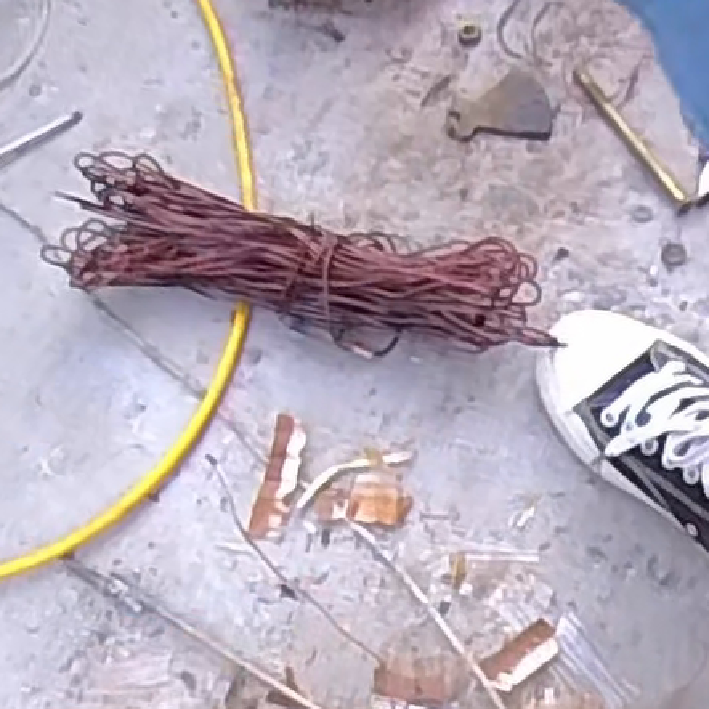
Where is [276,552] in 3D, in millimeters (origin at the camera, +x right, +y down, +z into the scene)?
(-46, 118, 638)

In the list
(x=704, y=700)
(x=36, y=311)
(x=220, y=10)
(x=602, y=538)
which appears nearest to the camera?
(x=704, y=700)

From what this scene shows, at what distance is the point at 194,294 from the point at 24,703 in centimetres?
27.4

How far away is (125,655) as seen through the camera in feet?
2.03

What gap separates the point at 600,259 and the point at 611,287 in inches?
0.93

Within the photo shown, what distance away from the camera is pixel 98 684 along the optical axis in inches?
24.12

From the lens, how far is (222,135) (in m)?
0.79

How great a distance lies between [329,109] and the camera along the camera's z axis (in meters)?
0.78

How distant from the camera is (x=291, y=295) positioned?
68.3cm

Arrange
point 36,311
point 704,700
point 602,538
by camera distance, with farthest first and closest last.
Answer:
point 36,311 → point 602,538 → point 704,700

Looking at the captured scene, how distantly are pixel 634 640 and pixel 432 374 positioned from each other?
0.680 ft

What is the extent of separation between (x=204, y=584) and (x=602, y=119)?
0.43m

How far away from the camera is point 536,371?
0.67 m

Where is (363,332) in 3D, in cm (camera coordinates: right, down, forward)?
(0.6, -1.3, 68.6)

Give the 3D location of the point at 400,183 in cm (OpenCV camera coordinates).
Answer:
(3.3, -11.9, 76.2)

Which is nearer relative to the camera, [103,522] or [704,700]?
[704,700]

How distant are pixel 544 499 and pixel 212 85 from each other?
396 millimetres

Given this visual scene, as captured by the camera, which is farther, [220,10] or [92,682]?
[220,10]

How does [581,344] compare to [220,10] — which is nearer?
[581,344]

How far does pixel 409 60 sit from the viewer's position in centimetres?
80.9

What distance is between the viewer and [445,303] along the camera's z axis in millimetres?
647

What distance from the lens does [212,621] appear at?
0.62m

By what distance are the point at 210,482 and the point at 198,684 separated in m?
0.12
